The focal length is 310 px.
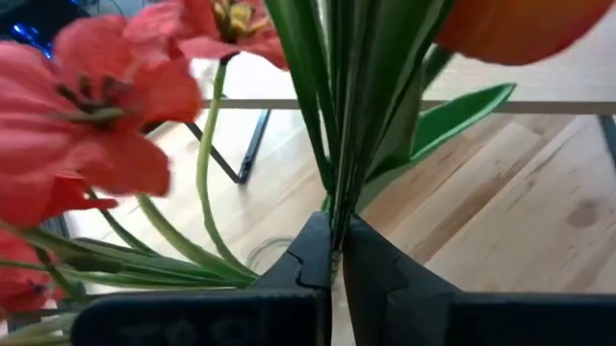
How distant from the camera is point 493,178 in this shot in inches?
12.71

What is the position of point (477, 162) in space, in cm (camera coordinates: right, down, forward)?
(18.2, -1.4, 33.6)

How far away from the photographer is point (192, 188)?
1.334 ft

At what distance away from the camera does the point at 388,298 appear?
6.1cm

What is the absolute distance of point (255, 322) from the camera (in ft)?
0.12

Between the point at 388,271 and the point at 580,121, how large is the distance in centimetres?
39.2

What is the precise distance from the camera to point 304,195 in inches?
14.33

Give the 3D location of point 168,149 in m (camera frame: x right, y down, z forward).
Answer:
(-0.207, -0.038, 0.455)

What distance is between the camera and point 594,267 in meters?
0.26

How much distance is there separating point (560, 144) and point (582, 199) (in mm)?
65

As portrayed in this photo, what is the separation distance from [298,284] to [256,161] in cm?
35.5

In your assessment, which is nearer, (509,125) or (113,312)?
(113,312)

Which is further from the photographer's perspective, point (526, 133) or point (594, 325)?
point (526, 133)

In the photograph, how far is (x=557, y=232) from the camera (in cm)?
28.2

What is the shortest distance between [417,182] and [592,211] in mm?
157

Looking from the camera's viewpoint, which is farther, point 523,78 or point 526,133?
point 526,133

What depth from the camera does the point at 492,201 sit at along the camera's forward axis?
0.31 m
